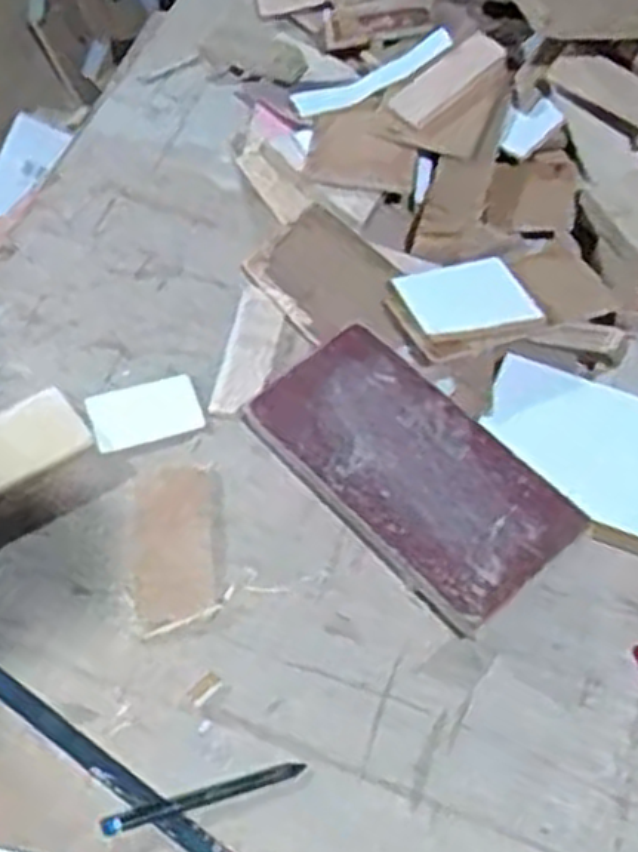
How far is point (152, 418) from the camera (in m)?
0.655
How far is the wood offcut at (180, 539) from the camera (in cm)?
60.7
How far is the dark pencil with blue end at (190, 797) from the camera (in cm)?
53.3
